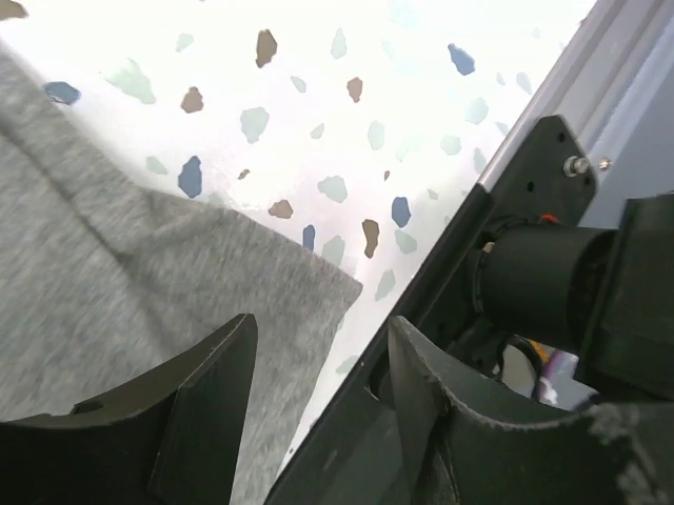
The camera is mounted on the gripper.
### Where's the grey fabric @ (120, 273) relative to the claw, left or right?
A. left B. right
A

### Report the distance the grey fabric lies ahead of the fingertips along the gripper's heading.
1.0cm

